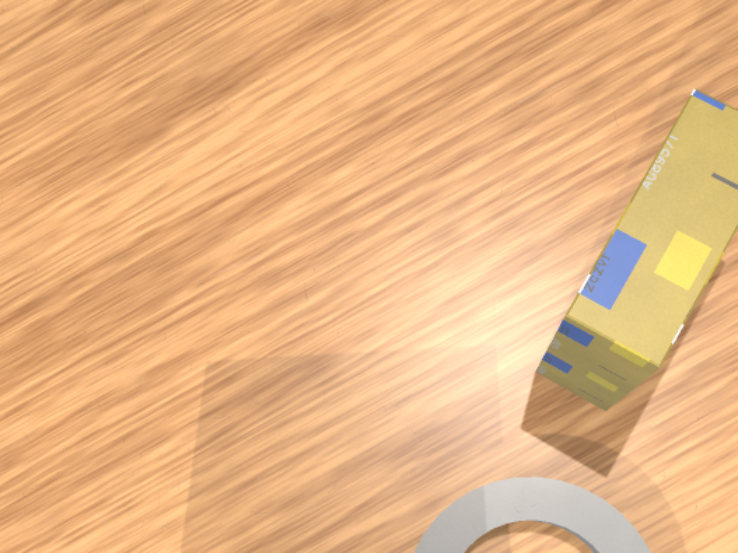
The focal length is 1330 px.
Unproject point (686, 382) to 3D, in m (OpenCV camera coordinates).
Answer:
(0.147, 0.049, 0.627)

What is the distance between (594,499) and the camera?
1.955 feet

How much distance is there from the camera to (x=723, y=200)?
476 millimetres

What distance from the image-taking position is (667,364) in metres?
0.629

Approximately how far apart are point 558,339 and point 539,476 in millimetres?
122

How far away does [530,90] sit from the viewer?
0.659 metres

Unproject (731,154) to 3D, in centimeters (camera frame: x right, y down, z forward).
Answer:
(12.8, -4.3, 47.9)

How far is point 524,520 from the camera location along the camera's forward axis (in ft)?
1.954

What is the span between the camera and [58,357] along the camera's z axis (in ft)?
2.121

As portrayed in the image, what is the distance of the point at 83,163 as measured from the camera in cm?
66.5

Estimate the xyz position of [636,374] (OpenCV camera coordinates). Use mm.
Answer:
(99, 36, 501)

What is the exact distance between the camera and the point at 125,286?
2.138ft

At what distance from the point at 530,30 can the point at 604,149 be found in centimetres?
7.1

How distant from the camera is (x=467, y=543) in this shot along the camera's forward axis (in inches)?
23.43
